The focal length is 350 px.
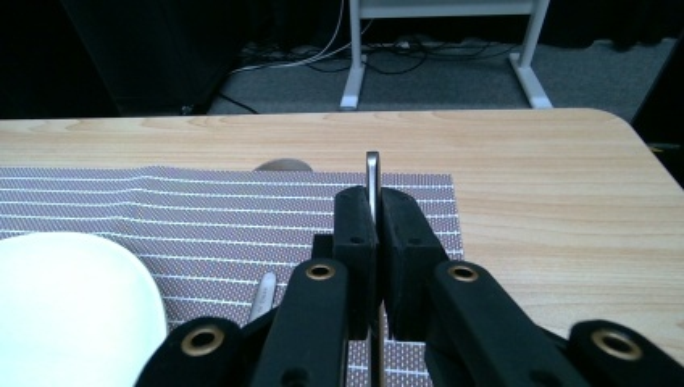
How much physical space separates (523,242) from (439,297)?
5.88 inches

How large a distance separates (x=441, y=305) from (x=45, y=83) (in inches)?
60.77

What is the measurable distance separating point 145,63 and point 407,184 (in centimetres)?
136.9

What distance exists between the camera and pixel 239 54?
181.8 cm

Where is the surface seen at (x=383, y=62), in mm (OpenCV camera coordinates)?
(206, -642, 1690)

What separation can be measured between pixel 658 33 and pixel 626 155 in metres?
1.954

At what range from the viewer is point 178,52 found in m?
1.283

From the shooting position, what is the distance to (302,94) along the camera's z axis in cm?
156.3

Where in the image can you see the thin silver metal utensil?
[371,173]

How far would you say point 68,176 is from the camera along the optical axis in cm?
27.2

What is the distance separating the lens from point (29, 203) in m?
0.254

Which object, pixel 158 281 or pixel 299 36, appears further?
pixel 299 36

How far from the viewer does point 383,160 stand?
253 mm

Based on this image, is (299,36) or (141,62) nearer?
(141,62)

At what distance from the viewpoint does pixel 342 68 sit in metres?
1.697

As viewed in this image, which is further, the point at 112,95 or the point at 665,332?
the point at 112,95

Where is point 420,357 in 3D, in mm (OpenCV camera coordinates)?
(36, 72, 155)

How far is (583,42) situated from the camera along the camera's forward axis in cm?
161.5
